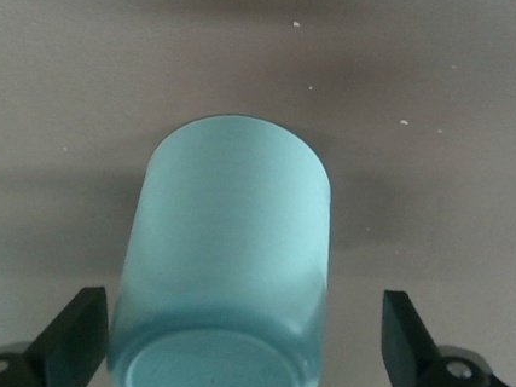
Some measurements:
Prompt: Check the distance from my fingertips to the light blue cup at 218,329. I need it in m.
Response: 0.058

